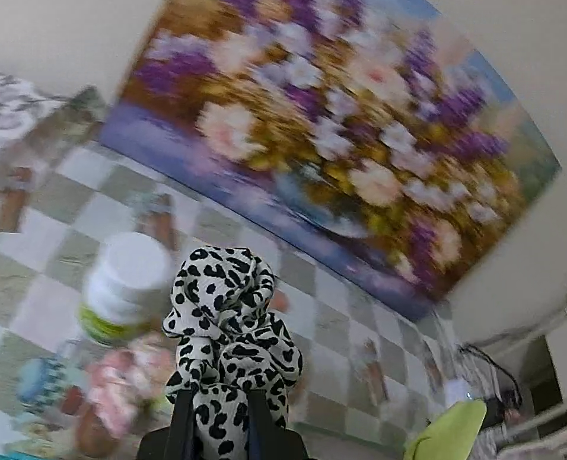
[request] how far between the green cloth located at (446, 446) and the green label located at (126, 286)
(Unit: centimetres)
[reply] 25.1 cm
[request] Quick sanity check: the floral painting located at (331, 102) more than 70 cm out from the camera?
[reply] no
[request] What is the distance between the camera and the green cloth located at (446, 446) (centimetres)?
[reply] 20.6 cm
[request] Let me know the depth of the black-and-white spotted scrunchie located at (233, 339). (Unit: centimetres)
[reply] 12.8 cm
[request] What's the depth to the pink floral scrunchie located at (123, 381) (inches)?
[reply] 9.3 in
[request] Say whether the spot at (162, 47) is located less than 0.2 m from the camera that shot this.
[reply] no
